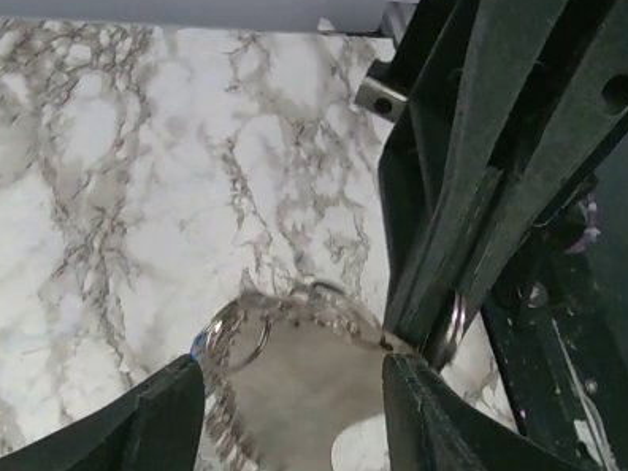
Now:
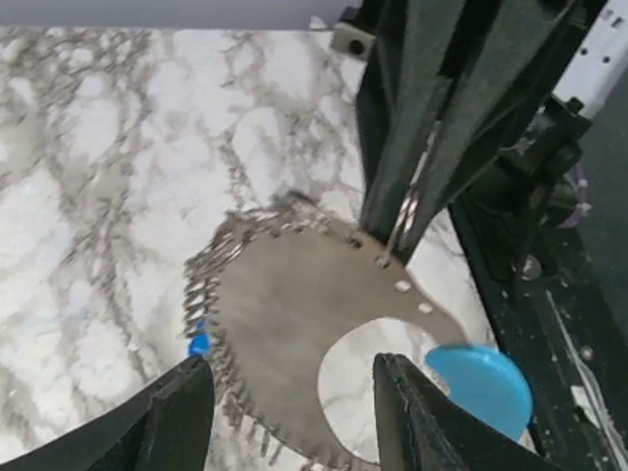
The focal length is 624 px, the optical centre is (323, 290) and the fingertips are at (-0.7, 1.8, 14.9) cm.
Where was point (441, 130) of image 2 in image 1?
[488, 228]
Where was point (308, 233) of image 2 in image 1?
[333, 329]
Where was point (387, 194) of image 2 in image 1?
[423, 297]
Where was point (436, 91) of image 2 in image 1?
[485, 183]
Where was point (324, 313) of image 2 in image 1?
[343, 397]
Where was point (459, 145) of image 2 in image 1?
[507, 246]
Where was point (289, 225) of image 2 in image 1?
[313, 318]
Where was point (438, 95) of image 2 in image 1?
[487, 189]
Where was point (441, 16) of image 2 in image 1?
[496, 101]
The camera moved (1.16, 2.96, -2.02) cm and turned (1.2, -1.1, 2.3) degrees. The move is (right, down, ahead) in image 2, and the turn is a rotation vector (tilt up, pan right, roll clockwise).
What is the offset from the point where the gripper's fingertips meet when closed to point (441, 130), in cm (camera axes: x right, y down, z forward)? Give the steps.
Same point in image 1: (488, 228)
Lens distortion: small
With the camera's turn undone = (488, 228) rotated by (-1.2, 1.1, -2.3) degrees = (498, 234)
Disparity in y = 234 - 130 = 104 px
Pixels from centre = 234 - 290 = -56 px
Depth = (focal length * move down - pixels from centre * move ahead) / disparity = (624 * 2.96 - (-56) * (-2.02)) / 104 = (1847.04 - 113.12) / 104 = 1733.92 / 104 = 16.7 cm
Right of the camera = (x - centre x) * depth / focal length = (441 - 323) * 16.7 / 624 = 3.2 cm
Down from the camera = (y - centre y) * depth / focal length = (130 - 290) * 16.7 / 624 = -4.3 cm
From the fingertips = (right, down, depth) - fingertips = (3.2, -4.3, 16.7) - (-0.7, 1.8, 14.9) = (3.9, -6.1, 1.8) cm
Between the fingers? no
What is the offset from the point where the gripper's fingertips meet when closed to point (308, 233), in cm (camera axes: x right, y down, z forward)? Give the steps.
Same point in image 1: (333, 329)
Lens distortion: small
With the camera's turn undone = (333, 329) rotated by (-1.2, 1.1, -2.3) degrees = (347, 341)
Disparity in y = 341 - 233 = 108 px
Pixels from centre = 341 - 290 = 51 px
Depth = (focal length * move down - pixels from centre * move ahead) / disparity = (624 * 2.96 - 51 * (-2.02)) / 108 = (1847.04 - (-103.02)) / 108 = 1950.06 / 108 = 18.1 cm
Right of the camera = (x - centre x) * depth / focal length = (308 - 323) * 18.1 / 624 = -0.4 cm
Down from the camera = (y - centre y) * depth / focal length = (233 - 290) * 18.1 / 624 = -1.7 cm
From the fingertips = (right, down, depth) - fingertips = (-0.4, -1.7, 18.1) - (-0.7, 1.8, 14.9) = (0.3, -3.5, 3.2) cm
Between the fingers? no
